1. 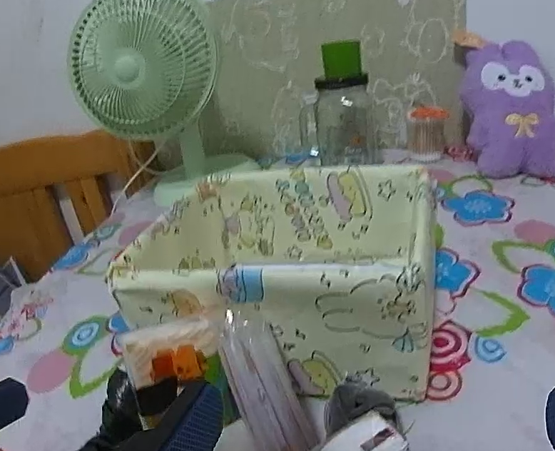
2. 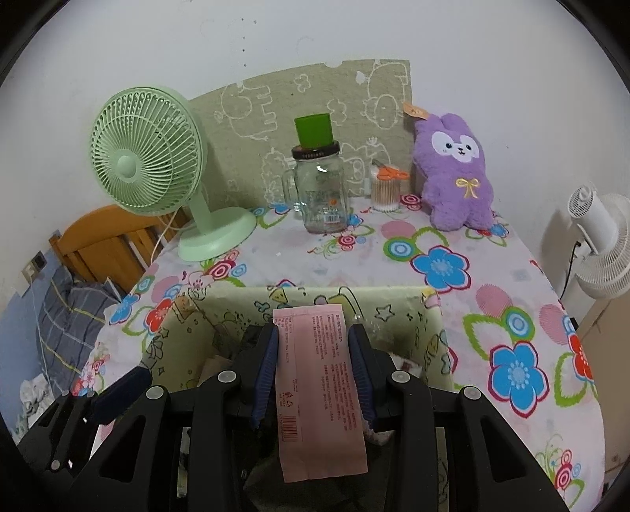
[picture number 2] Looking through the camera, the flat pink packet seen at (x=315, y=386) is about 11.0 cm away.
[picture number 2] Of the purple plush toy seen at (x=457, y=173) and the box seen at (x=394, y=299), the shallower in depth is the box.
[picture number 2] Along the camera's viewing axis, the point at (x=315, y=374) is 11.2 cm out.
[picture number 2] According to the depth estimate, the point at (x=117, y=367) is 24.0 cm from the camera.
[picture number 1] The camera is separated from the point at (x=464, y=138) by 65.4 cm.
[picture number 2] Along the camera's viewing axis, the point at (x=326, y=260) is 34.1 cm out.
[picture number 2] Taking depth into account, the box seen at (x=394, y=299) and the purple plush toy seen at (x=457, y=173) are 28.7 cm apart.
